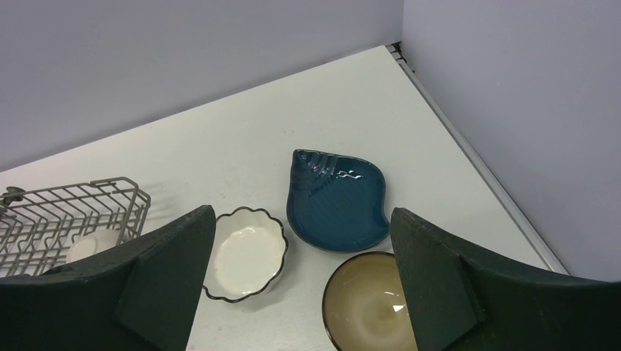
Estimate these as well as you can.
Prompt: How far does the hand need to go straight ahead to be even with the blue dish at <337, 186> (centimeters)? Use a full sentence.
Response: Along the gripper's pointing direction, the blue dish at <337, 186> lies ahead of the fingertips by 23.4 cm.

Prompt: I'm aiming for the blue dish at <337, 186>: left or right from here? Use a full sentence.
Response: With respect to the fingers, the blue dish at <337, 186> is located on the right.

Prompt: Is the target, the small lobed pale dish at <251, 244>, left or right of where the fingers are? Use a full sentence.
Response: To center on the small lobed pale dish at <251, 244>, the arm must translate left.

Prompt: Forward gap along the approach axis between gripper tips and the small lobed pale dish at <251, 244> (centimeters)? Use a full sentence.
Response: The remaining forward travel before the fingers are even with the small lobed pale dish at <251, 244> is 15.3 cm.

